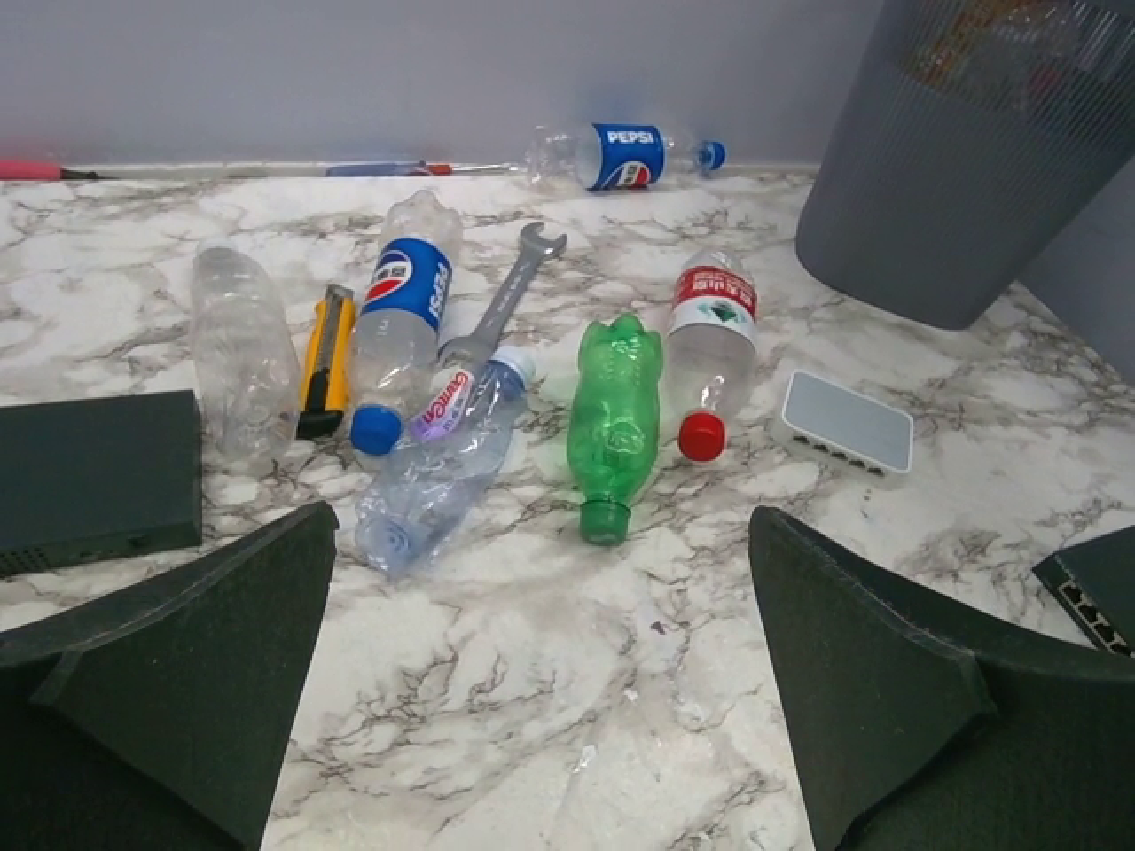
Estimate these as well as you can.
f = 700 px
If fog creeps into the image from the top edge, which of the green bottle at (612,433) or the Pepsi bottle at (600,158) is swallowed first?
the Pepsi bottle
Suppose you skip the green bottle at (612,433) except when it is nearer the camera than the Pepsi bottle at (600,158). Do you skip the green bottle at (612,433)?
no
